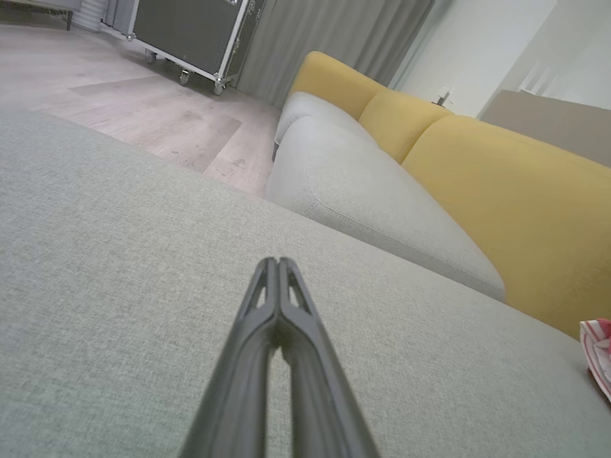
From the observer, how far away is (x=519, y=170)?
0.96 metres

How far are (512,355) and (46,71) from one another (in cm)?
196.5

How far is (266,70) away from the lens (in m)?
3.34

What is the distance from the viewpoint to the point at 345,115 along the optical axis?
2319mm

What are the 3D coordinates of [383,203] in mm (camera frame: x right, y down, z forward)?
(172, -57, 718)

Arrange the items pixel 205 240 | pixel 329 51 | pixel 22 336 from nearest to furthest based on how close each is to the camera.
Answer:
pixel 22 336
pixel 205 240
pixel 329 51

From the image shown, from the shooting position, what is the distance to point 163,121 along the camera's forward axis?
1.51m

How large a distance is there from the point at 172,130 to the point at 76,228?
1.46 meters

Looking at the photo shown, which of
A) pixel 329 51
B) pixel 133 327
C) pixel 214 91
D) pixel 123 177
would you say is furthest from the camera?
pixel 329 51

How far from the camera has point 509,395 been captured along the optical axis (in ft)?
0.91

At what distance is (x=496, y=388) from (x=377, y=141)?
76.32 inches

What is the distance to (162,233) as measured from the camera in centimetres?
23.6

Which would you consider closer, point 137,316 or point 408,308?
point 137,316

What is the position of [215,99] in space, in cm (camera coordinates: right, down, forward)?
(-71.0, -102.1, 242.5)

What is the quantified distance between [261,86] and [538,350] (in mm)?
3541

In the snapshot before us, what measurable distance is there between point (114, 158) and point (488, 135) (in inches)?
49.66

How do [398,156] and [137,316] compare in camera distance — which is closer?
[137,316]

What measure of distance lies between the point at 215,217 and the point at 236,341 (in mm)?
241

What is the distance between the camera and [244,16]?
2211 millimetres

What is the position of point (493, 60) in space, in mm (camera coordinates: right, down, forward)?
(1070, -966, 1878)

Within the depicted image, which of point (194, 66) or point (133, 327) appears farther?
point (194, 66)

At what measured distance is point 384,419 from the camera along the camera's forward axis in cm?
19.3

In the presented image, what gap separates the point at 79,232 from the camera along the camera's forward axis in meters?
0.20
